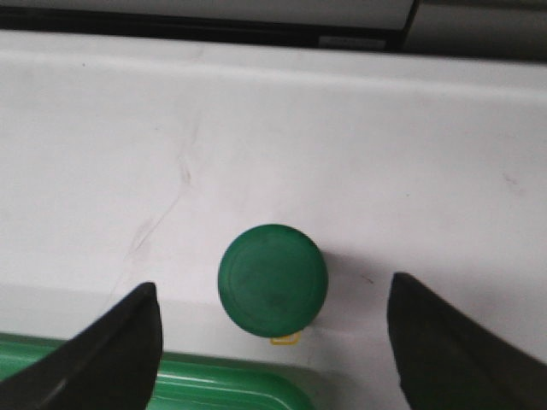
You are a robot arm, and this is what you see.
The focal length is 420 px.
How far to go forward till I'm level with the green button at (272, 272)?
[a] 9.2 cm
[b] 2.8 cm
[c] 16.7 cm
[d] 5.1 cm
b
